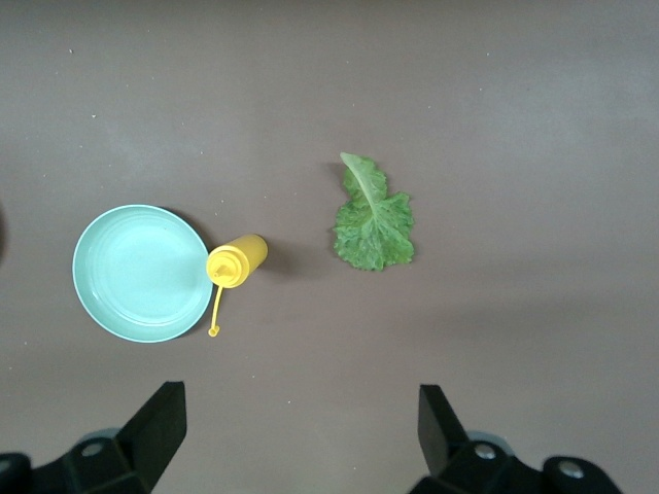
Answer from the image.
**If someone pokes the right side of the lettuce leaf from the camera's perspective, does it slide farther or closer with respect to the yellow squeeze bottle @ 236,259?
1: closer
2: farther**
1

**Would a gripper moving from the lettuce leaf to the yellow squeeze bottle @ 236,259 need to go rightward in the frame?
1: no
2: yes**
1

